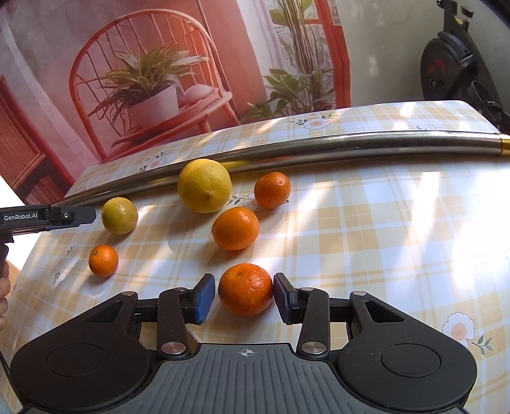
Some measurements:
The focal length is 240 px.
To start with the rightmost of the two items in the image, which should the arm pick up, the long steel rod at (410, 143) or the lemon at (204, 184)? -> the long steel rod
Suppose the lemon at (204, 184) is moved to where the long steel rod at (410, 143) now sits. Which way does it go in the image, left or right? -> right
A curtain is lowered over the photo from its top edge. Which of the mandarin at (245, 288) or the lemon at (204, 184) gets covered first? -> the lemon
